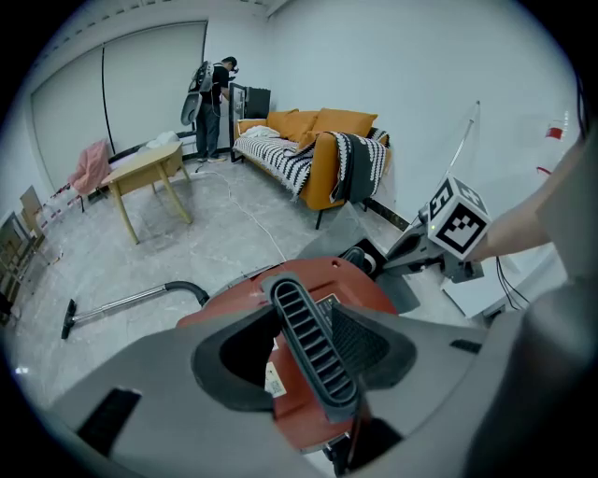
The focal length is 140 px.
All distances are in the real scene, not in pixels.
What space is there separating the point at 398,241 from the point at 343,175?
1.637 ft

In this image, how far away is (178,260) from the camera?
61.3cm

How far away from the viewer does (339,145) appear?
0.54m

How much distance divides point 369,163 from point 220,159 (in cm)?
207.2

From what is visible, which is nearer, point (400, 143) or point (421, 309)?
point (421, 309)

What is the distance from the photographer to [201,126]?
4.589ft

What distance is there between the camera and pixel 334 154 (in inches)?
22.55

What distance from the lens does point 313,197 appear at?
738mm

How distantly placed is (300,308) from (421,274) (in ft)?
3.34

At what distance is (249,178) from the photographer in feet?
4.52

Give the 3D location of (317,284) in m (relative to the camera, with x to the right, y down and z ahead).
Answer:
(0.016, 0.050, 0.151)

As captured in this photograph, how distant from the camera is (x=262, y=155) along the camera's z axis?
101.4cm

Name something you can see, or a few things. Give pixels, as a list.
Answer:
- white label (274, 377)

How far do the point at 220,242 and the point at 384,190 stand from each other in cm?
127.0

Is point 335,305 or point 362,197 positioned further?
point 362,197

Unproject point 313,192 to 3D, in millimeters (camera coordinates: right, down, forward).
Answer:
(59, -242, 718)

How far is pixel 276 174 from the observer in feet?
2.93

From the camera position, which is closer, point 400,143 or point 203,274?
point 203,274
